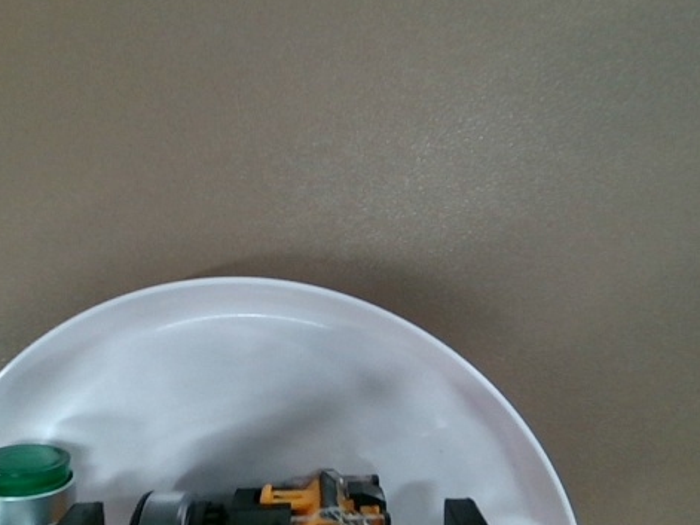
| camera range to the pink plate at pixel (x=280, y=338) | 16 cm |
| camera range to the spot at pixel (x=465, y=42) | 17 cm |
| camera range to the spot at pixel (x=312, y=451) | 17 cm |
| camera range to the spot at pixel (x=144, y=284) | 17 cm |
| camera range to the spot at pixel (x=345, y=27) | 17 cm |
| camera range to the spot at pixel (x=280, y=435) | 16 cm |
